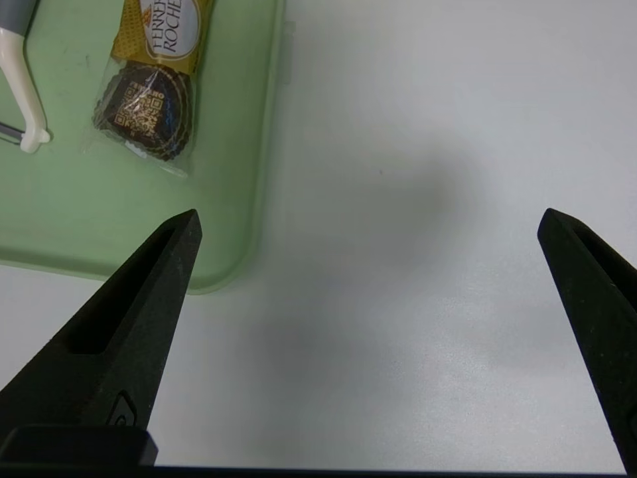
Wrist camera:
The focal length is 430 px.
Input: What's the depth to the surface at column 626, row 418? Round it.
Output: Approximately 8 centimeters.
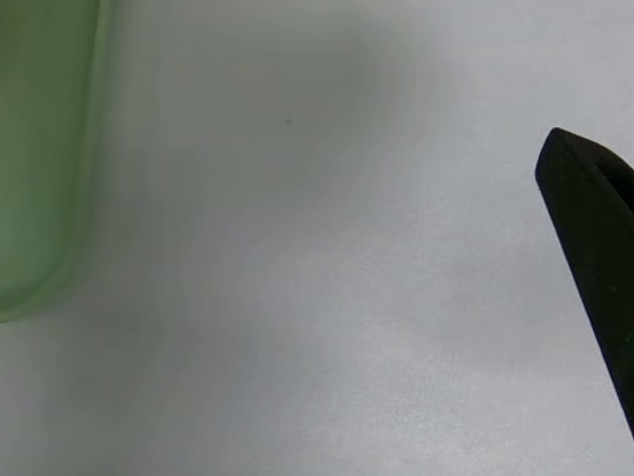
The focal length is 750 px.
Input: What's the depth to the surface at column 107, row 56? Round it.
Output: Approximately 22 centimeters.
